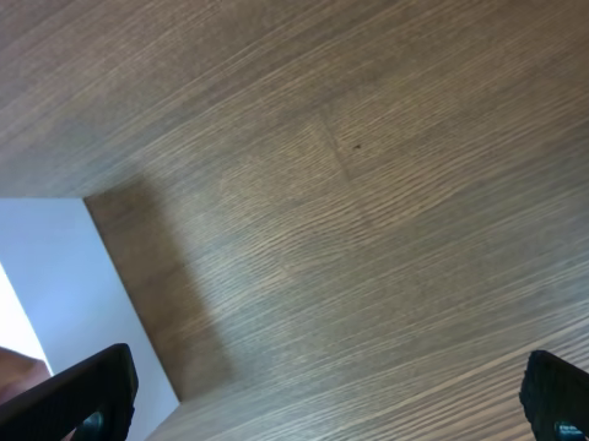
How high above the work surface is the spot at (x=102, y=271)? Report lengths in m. 0.021 m
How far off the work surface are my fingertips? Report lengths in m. 0.207 m
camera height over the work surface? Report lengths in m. 0.298 m
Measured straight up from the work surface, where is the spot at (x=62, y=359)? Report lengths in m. 0.085 m
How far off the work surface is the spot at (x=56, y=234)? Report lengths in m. 0.047 m
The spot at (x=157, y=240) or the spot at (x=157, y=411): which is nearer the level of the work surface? the spot at (x=157, y=240)
